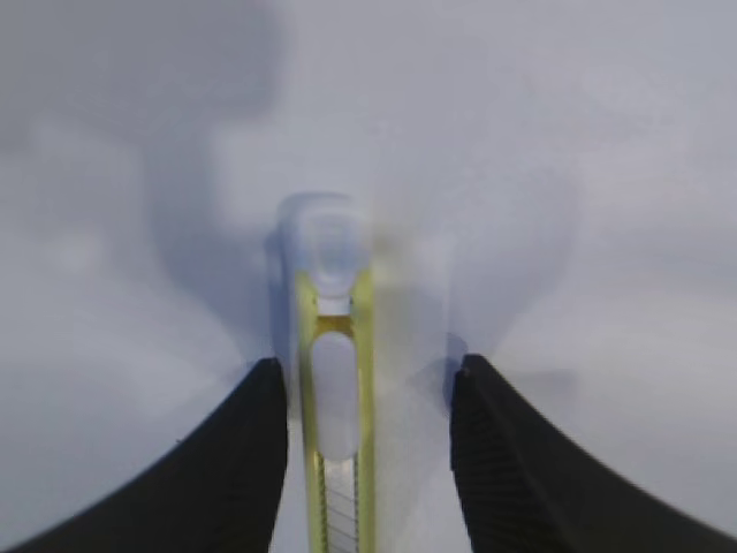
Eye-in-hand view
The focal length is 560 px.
Q1. Which side of the fingers is the knife seen at (x=332, y=437) on, and how far over? Use a full sentence.
A1. To be in line with the knife seen at (x=332, y=437), the fingertips should slide 0.7 cm left.

